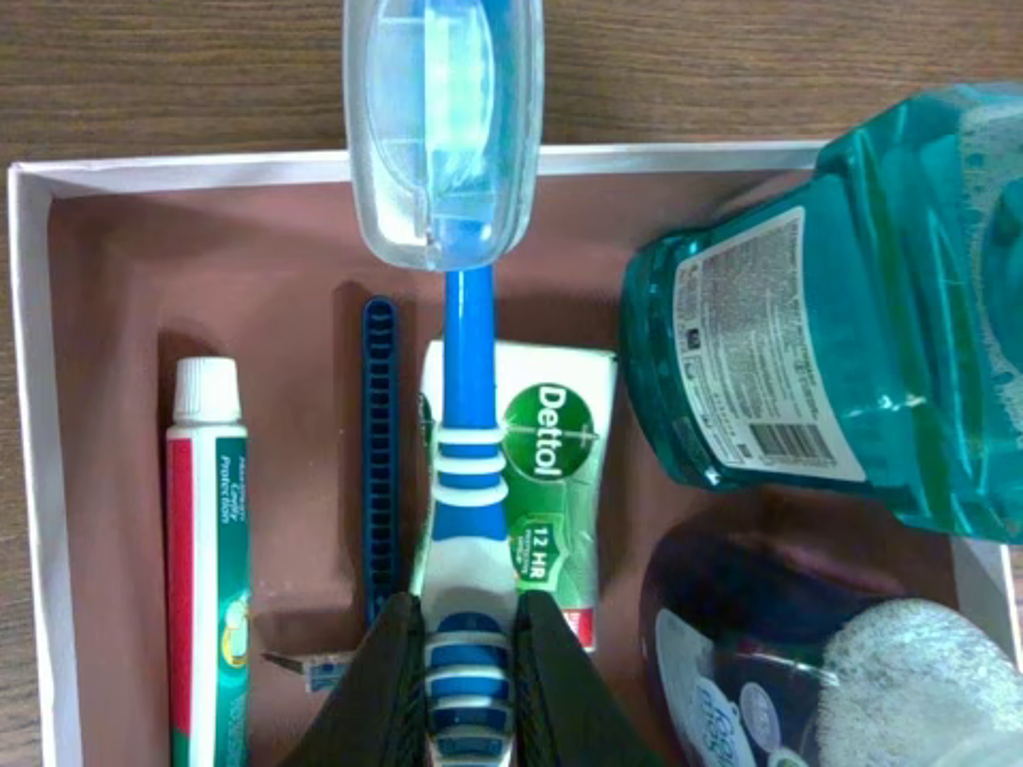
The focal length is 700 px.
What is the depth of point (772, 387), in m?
0.156
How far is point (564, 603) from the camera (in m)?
0.196
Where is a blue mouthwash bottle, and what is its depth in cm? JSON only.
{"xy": [891, 338], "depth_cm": 12.0}
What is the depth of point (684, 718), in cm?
20.4
